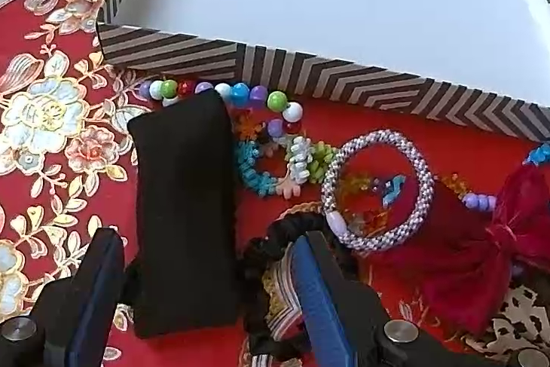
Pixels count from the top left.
How wide do my fingers need to spread to hold the black pouch?
Options: 4.5 cm | 7.3 cm | 2.7 cm | 1.7 cm
4.5 cm
What depth would a depth sensor at the camera report for the black pouch?
Options: 19.3 cm | 33.6 cm
19.3 cm
How long is the black pouch in actual size?
Options: 5.6 cm | 10.2 cm | 34.2 cm | 18.7 cm
10.2 cm
